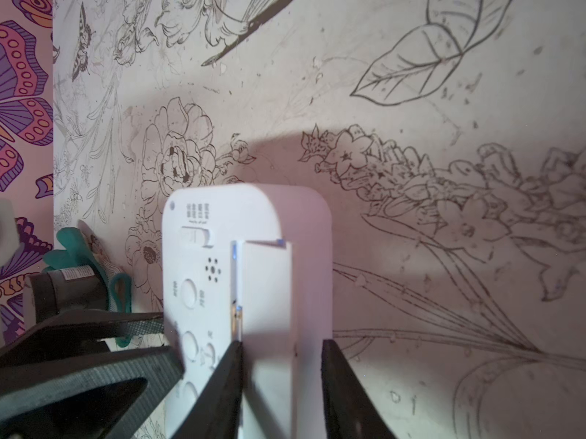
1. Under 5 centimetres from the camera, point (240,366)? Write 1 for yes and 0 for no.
0
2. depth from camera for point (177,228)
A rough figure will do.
About 11 centimetres.
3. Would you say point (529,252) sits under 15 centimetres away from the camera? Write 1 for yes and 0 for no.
1
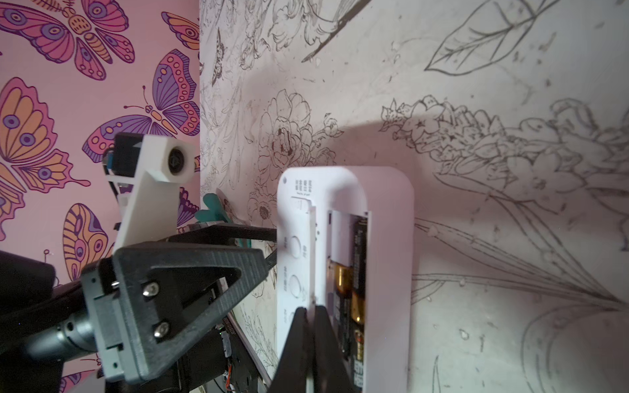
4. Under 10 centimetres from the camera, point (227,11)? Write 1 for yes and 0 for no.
0
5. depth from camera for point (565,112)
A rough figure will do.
About 8 centimetres.
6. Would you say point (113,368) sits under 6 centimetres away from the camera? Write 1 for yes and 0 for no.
0
